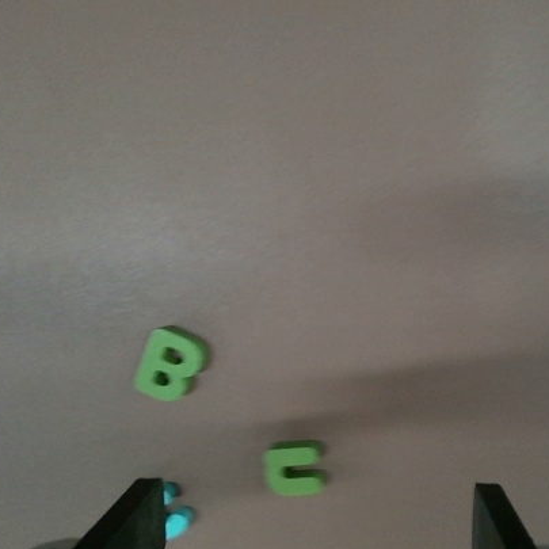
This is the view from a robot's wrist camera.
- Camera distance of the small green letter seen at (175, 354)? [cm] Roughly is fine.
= 25
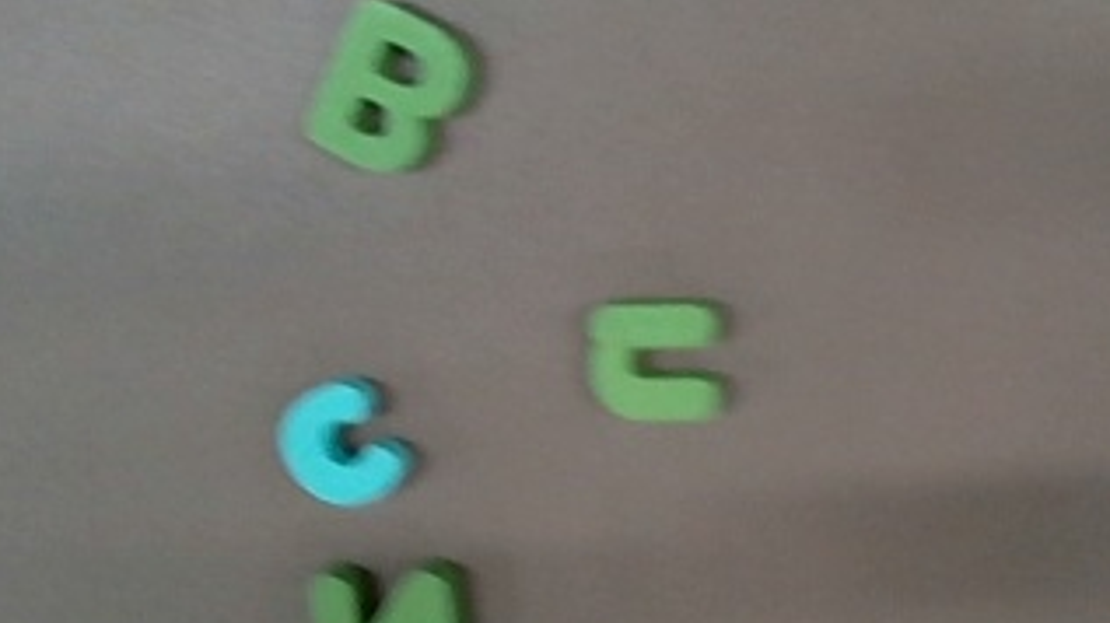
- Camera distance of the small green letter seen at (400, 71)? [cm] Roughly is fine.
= 27
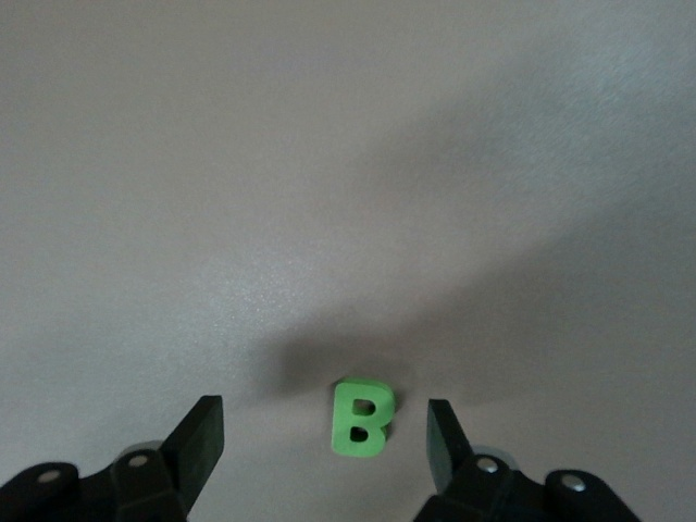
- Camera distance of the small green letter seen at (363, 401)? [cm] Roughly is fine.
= 18
